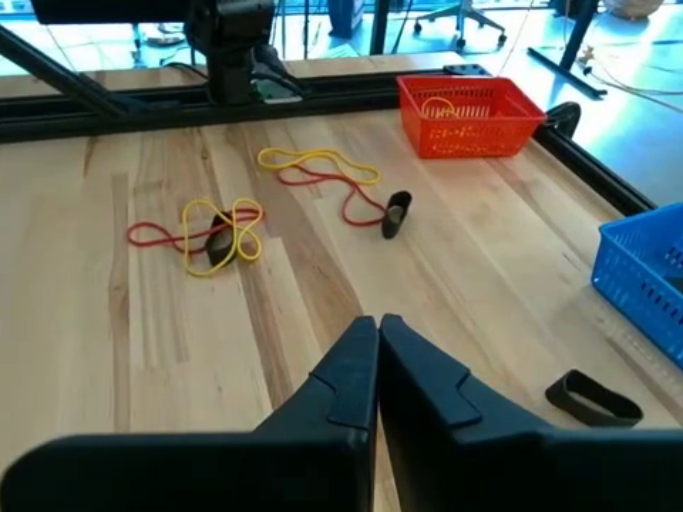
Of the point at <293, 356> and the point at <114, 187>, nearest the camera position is the point at <293, 356>.
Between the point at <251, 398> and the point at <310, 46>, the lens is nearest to the point at <251, 398>.
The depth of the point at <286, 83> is 59.6 centimeters.
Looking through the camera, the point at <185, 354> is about 32.7 centimeters away.
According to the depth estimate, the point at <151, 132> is 54.0 centimeters from the camera.
